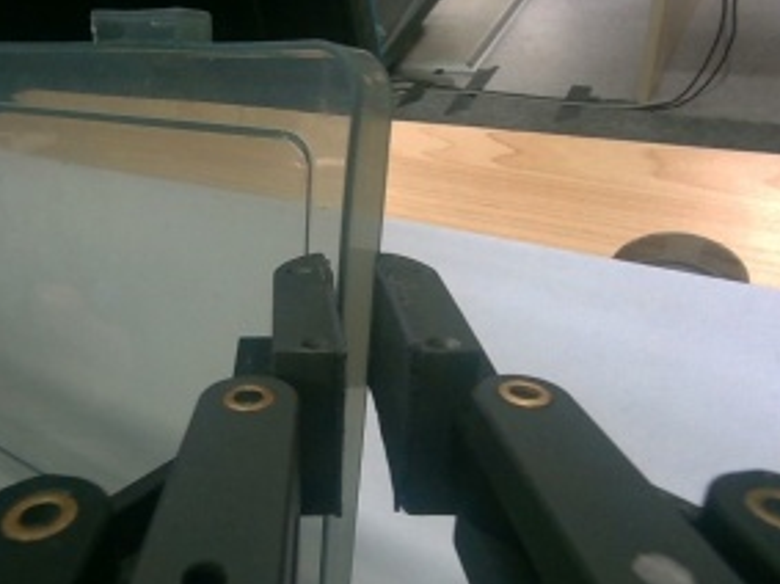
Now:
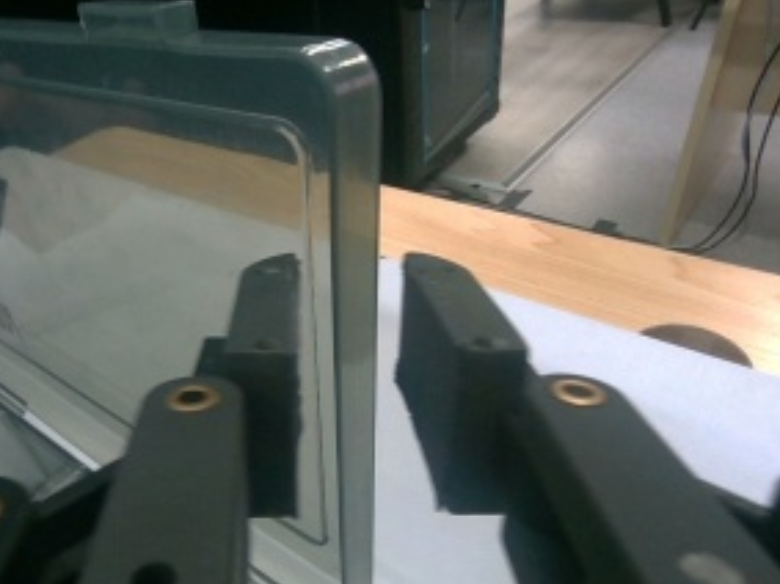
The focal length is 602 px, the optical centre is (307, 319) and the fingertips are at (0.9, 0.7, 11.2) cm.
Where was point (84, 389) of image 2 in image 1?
[15, 450]
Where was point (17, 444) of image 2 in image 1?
out of view
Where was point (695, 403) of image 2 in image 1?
[686, 336]
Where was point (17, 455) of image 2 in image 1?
out of view
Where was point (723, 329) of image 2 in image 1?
[711, 230]
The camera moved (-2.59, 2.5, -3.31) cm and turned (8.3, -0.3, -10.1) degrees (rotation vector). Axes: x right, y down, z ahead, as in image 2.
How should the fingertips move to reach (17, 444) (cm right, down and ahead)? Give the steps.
In image 1: out of view, so can't triangulate
Depth ≈ 22.4 cm
Right of the camera = (x − centre x) × depth ÷ focal length = (17 − 307) × 22.4 ÷ 602 = -10.8 cm
Down from the camera = (y − centre y) × depth ÷ focal length = (444 − 319) × 22.4 ÷ 602 = 4.7 cm
Offset = (right, down, depth) − fingertips = (-10.8, 4.7, 22.4) − (0.9, 0.7, 11.2) = (-11.7, 4.0, 11.2) cm
Would the fingertips close on that exact spot? no
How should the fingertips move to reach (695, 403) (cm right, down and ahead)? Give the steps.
In image 1: (686, 336)
Lens distortion: small
With the camera's turn undone = (686, 336) rotated by (-8.3, 0.3, 10.1) degrees = (682, 493)
Disparity in y = 493 − 403 = 90 px
Pixels from centre = 493 − 319 = 174 px
Depth = (focal length × move down − pixels from centre × move ahead) ÷ disparity = (602 × 2.5 − 174 × (-3.31)) ÷ 90 = (1505 − (-575.94)) ÷ 90 = 2080.94 ÷ 90 = 23.1 cm
Right of the camera ≈ 15.1 cm
Down from the camera ≈ 3.3 cm
Offset = (right, down, depth) − fingertips = (15.1, 3.3, 23.1) − (0.9, 0.7, 11.2) = (14.2, 2.6, 11.9) cm
Would the fingertips close on that exact spot? no
